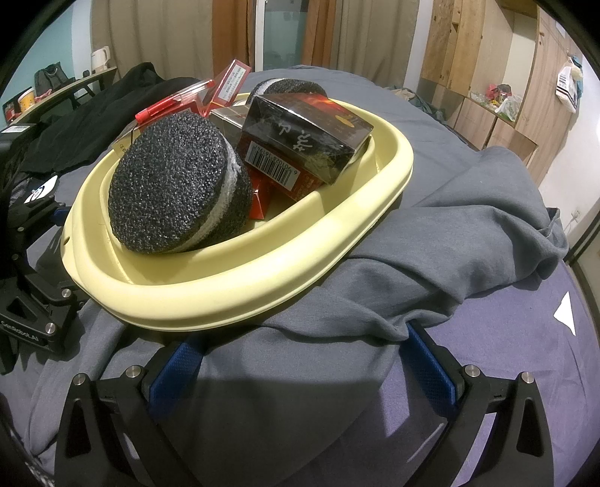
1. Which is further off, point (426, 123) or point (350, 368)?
point (426, 123)
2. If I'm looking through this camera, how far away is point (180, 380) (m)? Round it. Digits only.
0.08
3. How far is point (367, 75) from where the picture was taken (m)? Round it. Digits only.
1.46
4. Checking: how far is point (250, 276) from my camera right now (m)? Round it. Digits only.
0.08
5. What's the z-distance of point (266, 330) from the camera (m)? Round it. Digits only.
0.10
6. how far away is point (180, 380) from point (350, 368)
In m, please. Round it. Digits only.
0.08
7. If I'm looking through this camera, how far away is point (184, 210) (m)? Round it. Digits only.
0.08
